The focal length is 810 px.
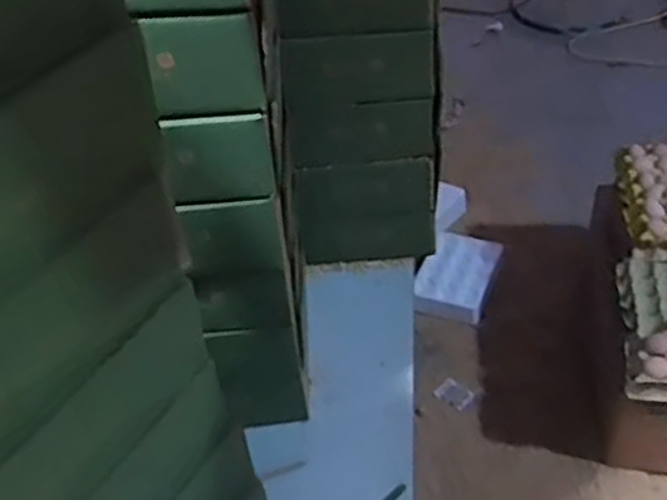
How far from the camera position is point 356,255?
112.8cm

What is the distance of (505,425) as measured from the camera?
1871 millimetres

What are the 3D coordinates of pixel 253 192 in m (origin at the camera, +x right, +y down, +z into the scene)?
(-0.069, -0.050, 0.710)

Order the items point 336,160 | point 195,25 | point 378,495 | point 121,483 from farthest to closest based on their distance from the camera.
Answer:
point 336,160, point 378,495, point 195,25, point 121,483

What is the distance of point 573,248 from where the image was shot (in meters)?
1.950

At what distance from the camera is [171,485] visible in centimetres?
59.8

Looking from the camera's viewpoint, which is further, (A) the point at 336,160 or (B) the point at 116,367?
(A) the point at 336,160

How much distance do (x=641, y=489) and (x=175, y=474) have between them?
1316 millimetres

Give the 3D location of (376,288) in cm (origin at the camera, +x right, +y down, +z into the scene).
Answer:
(5.9, 5.2, 110.1)

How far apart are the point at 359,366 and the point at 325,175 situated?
0.814ft

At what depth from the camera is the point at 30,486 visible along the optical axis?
47.0 centimetres

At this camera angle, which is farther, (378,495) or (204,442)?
(378,495)

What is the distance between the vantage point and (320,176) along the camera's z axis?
1.047 metres

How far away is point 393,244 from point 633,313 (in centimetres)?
65.6

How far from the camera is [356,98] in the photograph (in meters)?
0.967

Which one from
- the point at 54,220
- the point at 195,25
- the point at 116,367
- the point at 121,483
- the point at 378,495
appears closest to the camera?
the point at 54,220

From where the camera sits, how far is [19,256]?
0.382 meters

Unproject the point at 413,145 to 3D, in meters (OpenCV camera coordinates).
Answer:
(0.102, -0.132, 1.009)

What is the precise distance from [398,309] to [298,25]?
395mm

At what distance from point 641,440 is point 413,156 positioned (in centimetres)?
99.9

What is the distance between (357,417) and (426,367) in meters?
1.028

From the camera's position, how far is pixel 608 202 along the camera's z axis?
1991mm

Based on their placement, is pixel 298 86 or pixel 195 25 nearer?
pixel 195 25
